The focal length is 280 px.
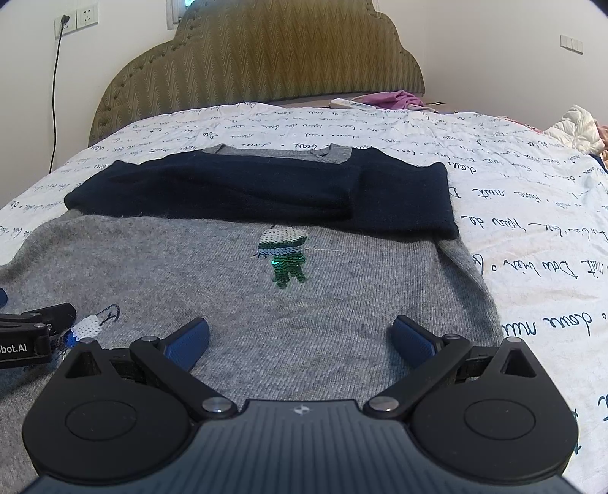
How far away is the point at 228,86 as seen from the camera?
0.96 meters

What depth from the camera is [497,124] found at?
0.54 m

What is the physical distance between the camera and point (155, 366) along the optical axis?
0.07 metres

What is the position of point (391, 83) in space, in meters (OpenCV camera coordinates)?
(0.578, -1.100, 1.524)

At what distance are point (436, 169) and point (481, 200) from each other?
0.06 meters

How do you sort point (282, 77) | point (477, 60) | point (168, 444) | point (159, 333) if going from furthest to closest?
point (477, 60) > point (282, 77) > point (159, 333) > point (168, 444)

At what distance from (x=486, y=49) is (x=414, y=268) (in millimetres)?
2077

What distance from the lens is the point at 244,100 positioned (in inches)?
40.96

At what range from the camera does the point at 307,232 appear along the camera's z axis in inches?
8.11

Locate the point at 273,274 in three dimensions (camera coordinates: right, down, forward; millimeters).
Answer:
(-17, 13, 171)

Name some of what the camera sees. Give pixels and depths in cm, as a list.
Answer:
- remote [351,103]: 90.1 cm
- small grey knit sweater [235,288]: 16.1 cm
- olive padded headboard [258,65]: 98.9 cm
- pink cloth [395,99]: 87.7 cm

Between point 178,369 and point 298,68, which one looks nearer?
point 178,369

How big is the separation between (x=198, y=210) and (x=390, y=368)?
0.634 ft

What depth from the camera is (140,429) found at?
42mm

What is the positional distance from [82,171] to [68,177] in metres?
0.03

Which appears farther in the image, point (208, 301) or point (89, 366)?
point (208, 301)

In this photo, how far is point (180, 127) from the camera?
575 millimetres

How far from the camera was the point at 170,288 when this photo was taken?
0.16 meters
